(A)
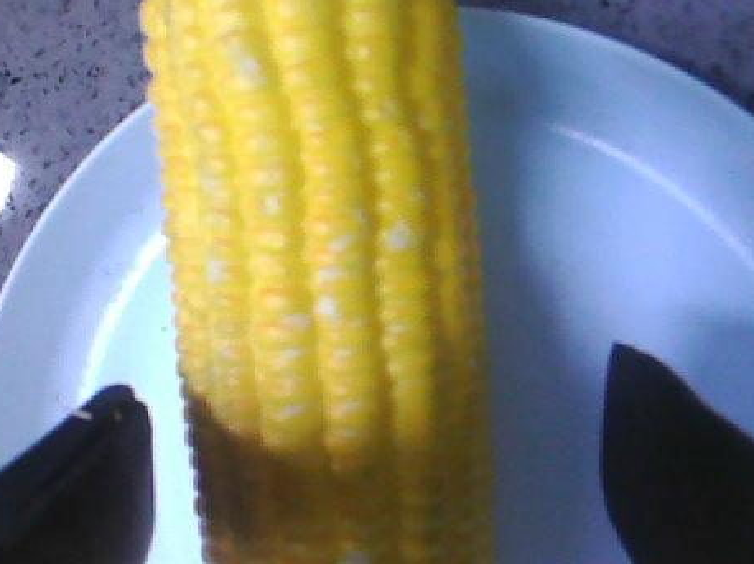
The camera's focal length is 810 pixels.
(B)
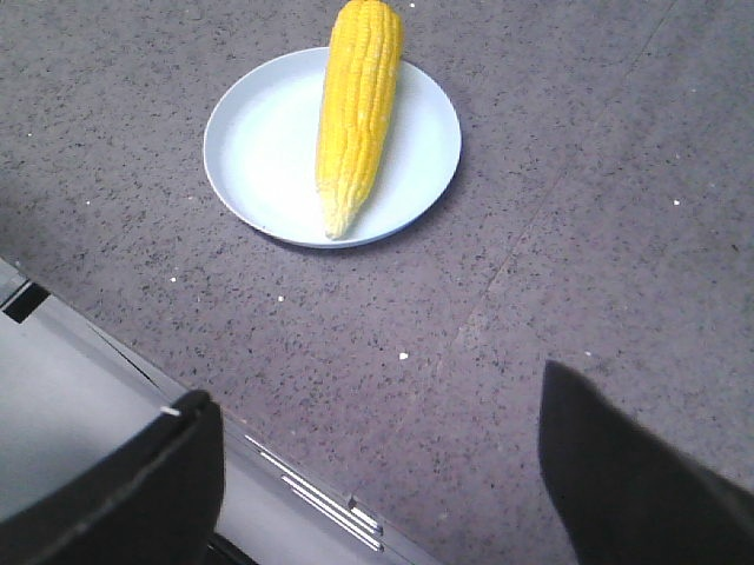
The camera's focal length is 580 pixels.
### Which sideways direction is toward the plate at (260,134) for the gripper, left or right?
left

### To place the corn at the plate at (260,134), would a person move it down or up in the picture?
down

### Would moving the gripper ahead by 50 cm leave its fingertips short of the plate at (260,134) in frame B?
No.

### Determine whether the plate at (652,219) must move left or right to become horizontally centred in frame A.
left

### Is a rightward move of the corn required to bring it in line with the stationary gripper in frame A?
Yes.

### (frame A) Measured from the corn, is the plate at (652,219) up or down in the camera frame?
down

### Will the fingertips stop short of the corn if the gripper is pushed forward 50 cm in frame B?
No.

